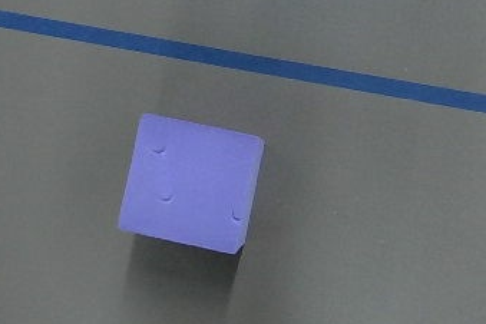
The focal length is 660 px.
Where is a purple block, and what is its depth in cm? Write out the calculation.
Location: (188, 194)
Edge pixels: (129, 170), (252, 196)
Size in pixels = √((252 - 129)² + (196 - 170)²) = 126 px
Physical size ≈ 6.2 cm
Distance from the camera = focal length × physical size / size in pixels = 660 × 6.2 / 126 = 32.5 cm
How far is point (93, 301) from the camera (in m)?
0.389
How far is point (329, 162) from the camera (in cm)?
37.4
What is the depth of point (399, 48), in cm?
37.0
